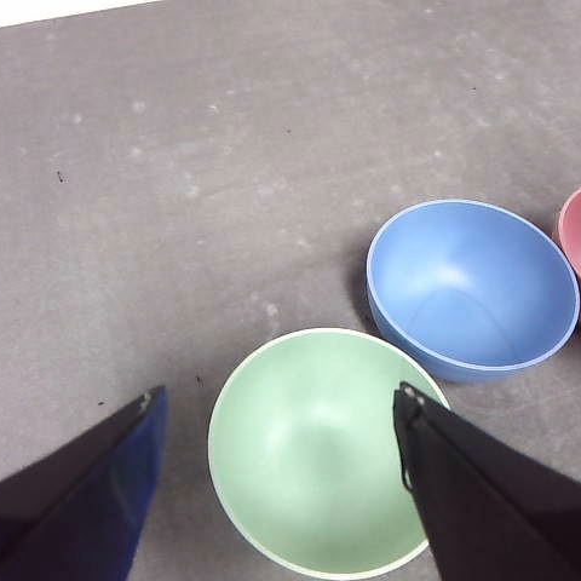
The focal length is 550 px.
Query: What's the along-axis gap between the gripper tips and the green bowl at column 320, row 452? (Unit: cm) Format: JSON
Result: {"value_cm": 20.5}
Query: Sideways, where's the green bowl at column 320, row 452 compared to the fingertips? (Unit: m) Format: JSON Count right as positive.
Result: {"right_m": 0.027}
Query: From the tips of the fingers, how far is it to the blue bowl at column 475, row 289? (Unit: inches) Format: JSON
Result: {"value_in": 14.4}
